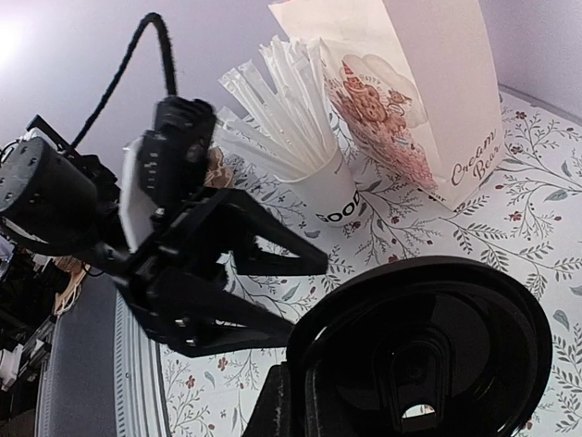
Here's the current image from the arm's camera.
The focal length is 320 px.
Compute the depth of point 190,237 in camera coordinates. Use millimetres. I'd estimate 180 mm.
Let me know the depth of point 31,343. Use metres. About 0.751 m.
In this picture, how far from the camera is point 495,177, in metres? Its depth is about 0.331 m.
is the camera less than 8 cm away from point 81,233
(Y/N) N
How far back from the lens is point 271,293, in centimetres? Close to 41.5 cm.
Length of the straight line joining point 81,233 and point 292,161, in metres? roughly 0.224 m
